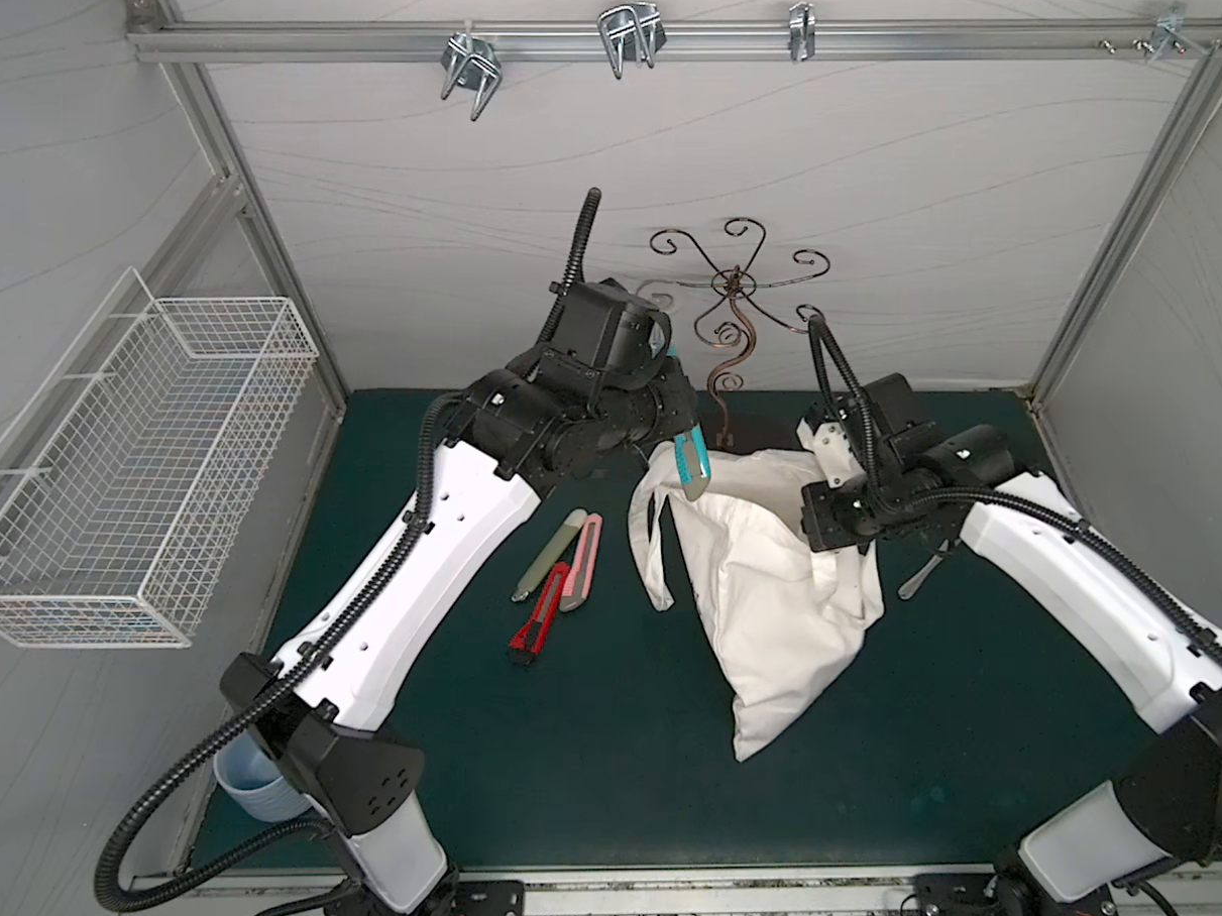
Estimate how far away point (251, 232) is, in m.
0.996
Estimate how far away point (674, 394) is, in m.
0.633
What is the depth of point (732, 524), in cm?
76.3
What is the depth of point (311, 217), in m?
1.009
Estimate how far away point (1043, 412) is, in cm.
128.3
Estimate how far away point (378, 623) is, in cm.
44.0
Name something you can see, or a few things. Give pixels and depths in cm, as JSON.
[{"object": "copper wire glass stand", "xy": [732, 315], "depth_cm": 95.5}]
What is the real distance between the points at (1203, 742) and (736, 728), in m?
0.508
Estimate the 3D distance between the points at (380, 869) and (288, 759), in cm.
16.0
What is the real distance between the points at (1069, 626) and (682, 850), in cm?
49.7
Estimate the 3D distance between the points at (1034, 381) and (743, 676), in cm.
80.8
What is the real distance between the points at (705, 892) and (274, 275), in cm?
97.3
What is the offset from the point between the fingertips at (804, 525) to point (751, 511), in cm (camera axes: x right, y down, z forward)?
-6.6, -1.8, -5.7
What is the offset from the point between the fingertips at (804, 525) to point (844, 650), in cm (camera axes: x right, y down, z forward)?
4.9, 14.4, 2.2
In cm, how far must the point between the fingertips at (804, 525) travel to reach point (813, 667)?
15.8
